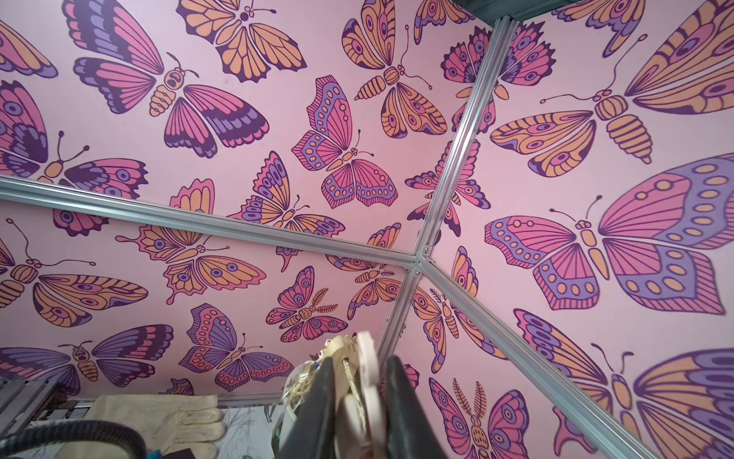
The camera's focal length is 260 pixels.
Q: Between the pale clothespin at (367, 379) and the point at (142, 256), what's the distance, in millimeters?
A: Roughly 603 millimetres
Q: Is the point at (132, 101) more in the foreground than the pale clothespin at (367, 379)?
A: No
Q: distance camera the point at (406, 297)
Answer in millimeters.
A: Roughly 726 millimetres
